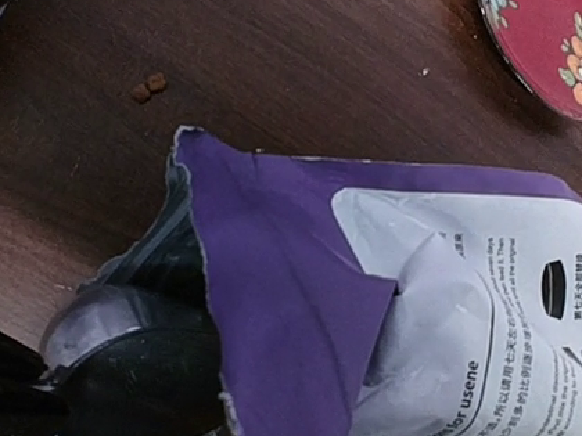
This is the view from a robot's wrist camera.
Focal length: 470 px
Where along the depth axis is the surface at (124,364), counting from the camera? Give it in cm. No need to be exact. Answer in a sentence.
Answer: The surface at (124,364) lies at roughly 12 cm from the camera.
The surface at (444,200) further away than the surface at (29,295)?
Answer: no
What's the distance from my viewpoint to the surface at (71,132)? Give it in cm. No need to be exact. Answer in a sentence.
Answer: In camera coordinates, the surface at (71,132) has a depth of 20 cm.
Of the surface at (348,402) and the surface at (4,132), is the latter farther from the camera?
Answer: yes
